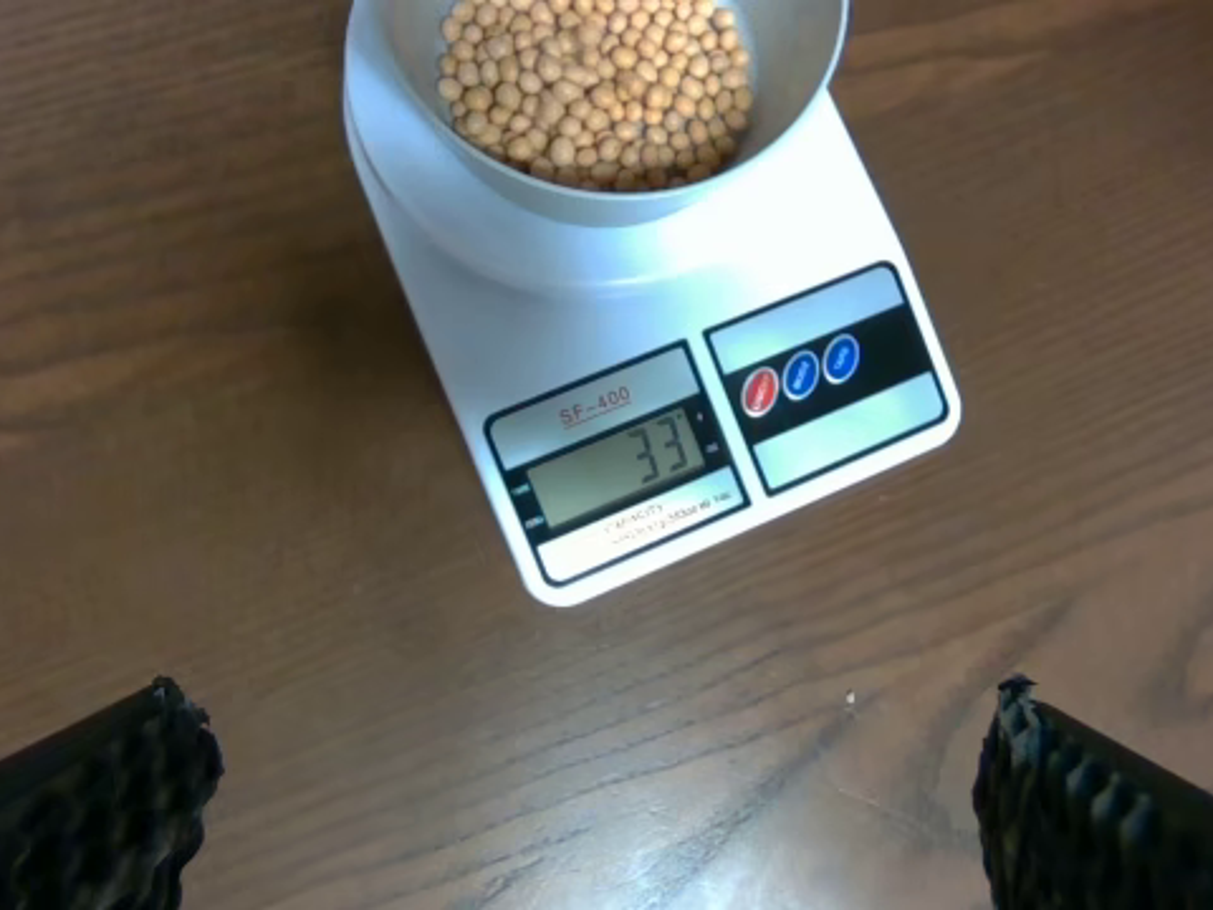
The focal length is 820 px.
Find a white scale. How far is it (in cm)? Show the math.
Pixel: (688, 357)
Endpoints: (420, 324), (853, 148)
Span in pixels = sqrt((853 - 420)**2 + (324 - 148)**2) = 467 px
Real span ~ 15.0 cm
Depth = focal length * real span / span in pixels = 820 * 15.0 / 467 = 26.3 cm
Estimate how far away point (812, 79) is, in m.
0.21
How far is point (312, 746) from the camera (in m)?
0.25
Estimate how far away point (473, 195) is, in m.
0.23
